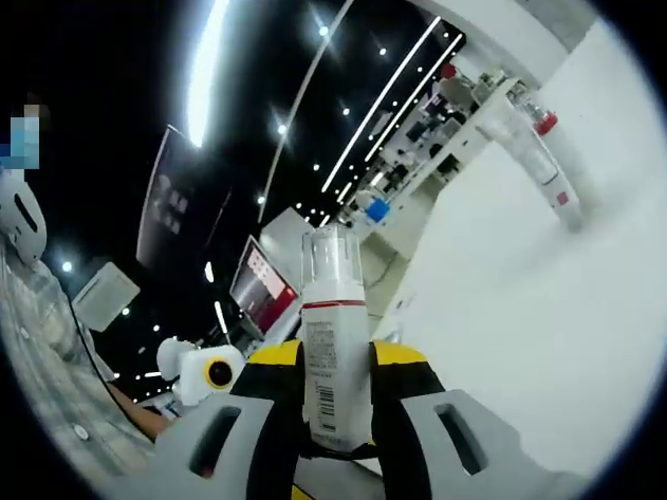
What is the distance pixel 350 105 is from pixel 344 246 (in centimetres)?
469.4

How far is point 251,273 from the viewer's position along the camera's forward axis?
68.4cm

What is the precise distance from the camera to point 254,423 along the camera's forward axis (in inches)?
1.82

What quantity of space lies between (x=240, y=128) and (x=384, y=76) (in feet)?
10.49

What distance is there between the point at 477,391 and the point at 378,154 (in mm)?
6301

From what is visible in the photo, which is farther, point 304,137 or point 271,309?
point 304,137

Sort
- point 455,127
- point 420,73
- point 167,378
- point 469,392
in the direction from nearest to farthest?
1. point 167,378
2. point 469,392
3. point 455,127
4. point 420,73

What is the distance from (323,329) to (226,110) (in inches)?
114.41

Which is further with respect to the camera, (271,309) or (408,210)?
(408,210)

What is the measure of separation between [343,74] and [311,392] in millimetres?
4168

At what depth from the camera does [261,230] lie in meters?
5.02

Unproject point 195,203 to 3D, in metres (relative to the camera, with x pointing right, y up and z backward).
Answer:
(-0.423, 0.139, -0.579)

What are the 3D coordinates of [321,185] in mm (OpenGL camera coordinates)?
(-298, 1643, -5545)

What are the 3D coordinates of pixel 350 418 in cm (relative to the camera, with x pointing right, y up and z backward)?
(0.9, -8.8, -9.3)

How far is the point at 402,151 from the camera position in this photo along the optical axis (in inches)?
209.90

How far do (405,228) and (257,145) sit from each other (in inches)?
96.17

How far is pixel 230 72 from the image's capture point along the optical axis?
5.447 ft

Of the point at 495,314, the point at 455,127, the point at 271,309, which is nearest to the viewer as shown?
the point at 495,314

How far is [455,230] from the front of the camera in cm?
55.1

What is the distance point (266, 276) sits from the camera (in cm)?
63.8

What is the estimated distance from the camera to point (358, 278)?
0.12 metres

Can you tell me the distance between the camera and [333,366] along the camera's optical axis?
0.320ft

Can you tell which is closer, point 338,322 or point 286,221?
point 338,322
